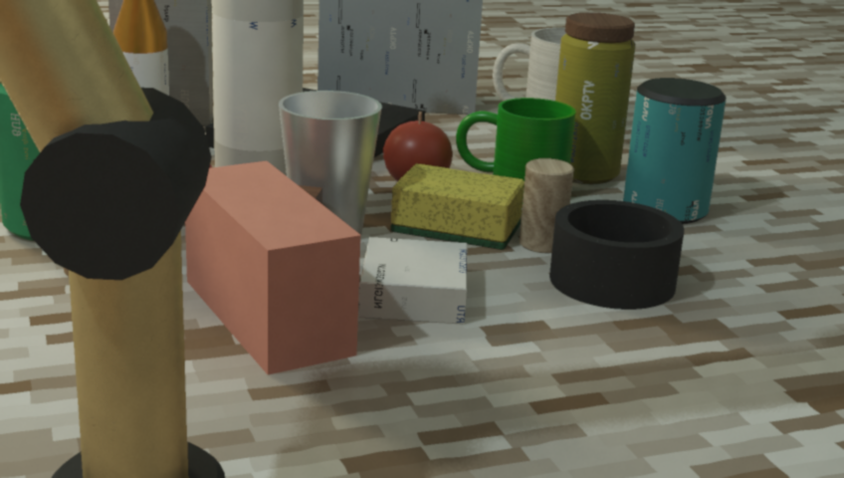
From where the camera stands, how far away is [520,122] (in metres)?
0.998

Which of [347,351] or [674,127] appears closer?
[347,351]

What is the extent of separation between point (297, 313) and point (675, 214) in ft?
1.319

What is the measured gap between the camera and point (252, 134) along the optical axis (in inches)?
39.05

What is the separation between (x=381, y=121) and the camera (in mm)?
1156

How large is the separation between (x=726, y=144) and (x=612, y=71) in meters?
0.238

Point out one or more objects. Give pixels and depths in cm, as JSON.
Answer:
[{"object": "jar", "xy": [596, 91], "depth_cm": 104.2}, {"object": "mug", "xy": [522, 134], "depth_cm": 100.1}]

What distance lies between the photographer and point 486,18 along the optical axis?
1.736 meters

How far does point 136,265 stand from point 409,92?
80.4cm

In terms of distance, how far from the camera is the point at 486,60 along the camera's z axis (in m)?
1.500

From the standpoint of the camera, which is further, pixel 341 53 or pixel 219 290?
pixel 341 53

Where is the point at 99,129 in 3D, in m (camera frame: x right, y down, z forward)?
(-0.127, -0.043, 0.463)

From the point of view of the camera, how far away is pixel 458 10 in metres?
1.226

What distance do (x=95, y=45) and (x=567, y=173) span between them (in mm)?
501

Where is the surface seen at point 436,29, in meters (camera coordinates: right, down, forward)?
(0.015, -0.219, 1.234)

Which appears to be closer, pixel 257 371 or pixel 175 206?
pixel 175 206

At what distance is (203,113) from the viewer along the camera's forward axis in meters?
1.179

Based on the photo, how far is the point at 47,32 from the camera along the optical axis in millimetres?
456
